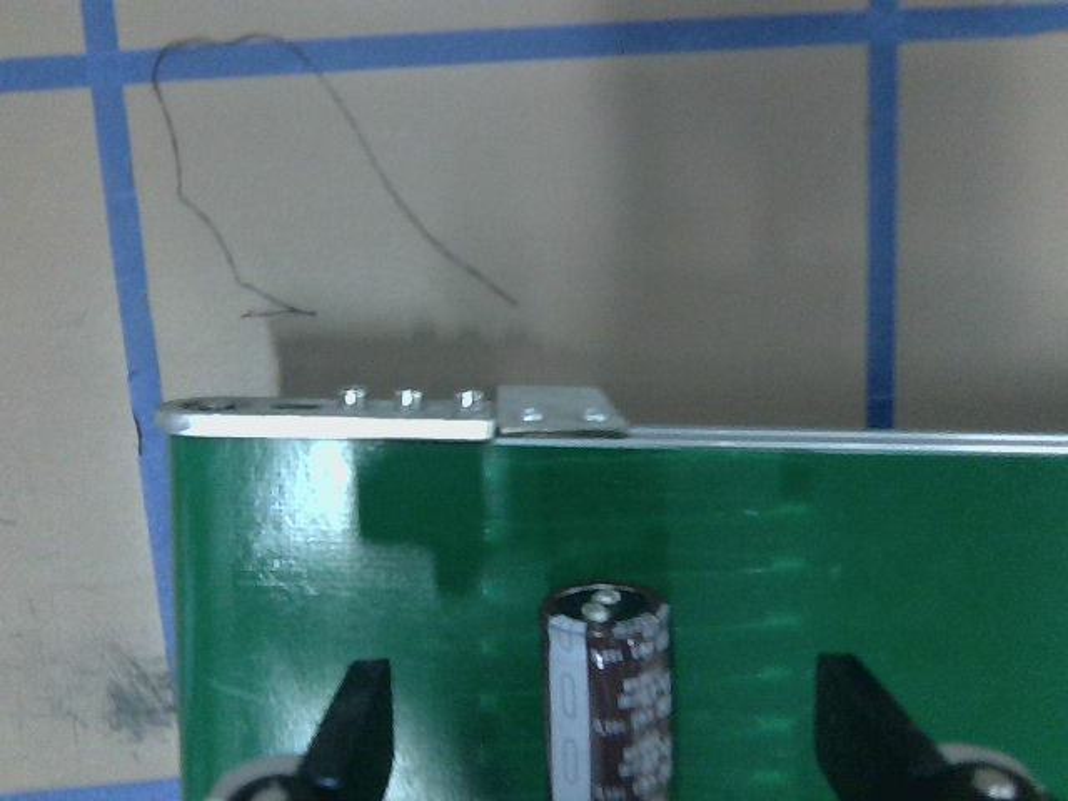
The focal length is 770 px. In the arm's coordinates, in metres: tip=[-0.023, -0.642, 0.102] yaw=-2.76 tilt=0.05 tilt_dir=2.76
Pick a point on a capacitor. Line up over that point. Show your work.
Capacitor: at (606, 629)
Where the gripper would land: (587, 635)
Offset right in the image: about 0.004 m
Offset up in the image: about 0.002 m
Image right, in the arm's axes = (cos(yaw), sin(yaw)) = (cos(-2.76), sin(-2.76)) = (-0.928, -0.372)
Image up, in the arm's axes = (-sin(yaw), cos(yaw)) = (0.372, -0.928)
Move = offset right * image right + offset up * image up = 0.004 * (-0.928, -0.372) + 0.002 * (0.372, -0.928) = (-0.003, -0.003) m
New position = tip + move = (-0.023, -0.642) + (-0.003, -0.003) = (-0.026, -0.645) m
Length of the move = sqrt((-0.003)^2 + (-0.003)^2) = 0.004 m
Lined up before moving (within 0.02 m)? 0.004 < 0.02, so yes
